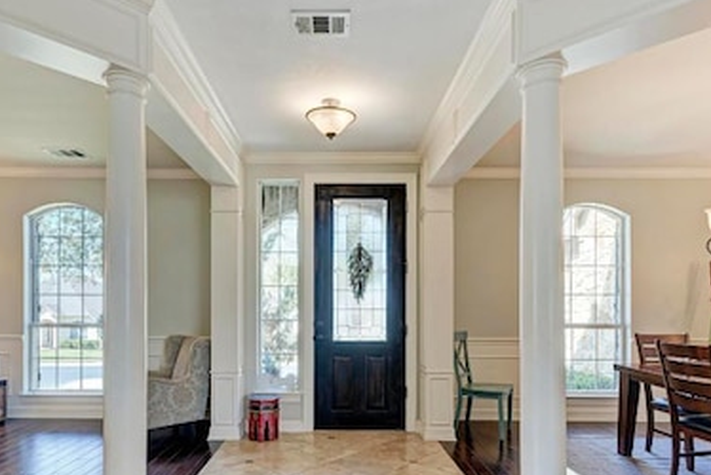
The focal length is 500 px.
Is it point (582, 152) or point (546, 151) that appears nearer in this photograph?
point (546, 151)

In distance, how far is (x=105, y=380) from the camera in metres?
2.31

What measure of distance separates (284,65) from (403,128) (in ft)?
4.92

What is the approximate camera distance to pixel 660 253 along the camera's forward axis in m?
5.83

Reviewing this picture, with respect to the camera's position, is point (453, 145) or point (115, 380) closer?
point (115, 380)

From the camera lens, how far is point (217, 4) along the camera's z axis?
2.66m

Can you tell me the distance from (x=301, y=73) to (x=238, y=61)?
41 centimetres

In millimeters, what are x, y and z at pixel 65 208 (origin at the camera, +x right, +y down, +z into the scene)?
(-3389, -321, 5741)

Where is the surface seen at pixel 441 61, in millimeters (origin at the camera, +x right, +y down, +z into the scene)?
(525, -1067, 3304)

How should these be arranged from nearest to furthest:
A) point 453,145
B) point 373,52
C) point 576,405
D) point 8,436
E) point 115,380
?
point 115,380, point 373,52, point 453,145, point 8,436, point 576,405

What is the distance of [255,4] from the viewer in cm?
267

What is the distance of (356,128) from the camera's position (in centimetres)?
451

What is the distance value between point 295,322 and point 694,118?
3932 mm

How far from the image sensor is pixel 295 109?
13.3 ft

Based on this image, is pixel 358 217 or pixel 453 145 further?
pixel 358 217

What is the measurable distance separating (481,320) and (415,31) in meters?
3.60

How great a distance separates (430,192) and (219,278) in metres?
2.23

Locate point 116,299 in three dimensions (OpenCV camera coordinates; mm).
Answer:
(-1159, 305, 2341)

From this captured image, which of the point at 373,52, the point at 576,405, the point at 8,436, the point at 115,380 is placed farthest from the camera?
the point at 576,405

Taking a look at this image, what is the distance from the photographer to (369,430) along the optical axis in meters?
4.90

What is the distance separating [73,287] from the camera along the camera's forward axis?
5623 millimetres

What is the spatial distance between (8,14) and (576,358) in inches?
235

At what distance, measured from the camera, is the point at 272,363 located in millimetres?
5085
